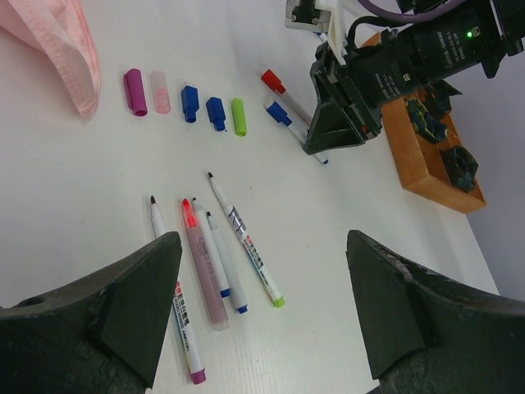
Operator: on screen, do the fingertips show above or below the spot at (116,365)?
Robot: above
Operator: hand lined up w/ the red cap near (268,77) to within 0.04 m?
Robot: no
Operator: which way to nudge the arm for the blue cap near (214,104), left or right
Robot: left
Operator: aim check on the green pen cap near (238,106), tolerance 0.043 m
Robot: no
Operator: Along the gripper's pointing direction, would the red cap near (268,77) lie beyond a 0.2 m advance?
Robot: yes
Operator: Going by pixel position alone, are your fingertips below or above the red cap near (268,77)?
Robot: below
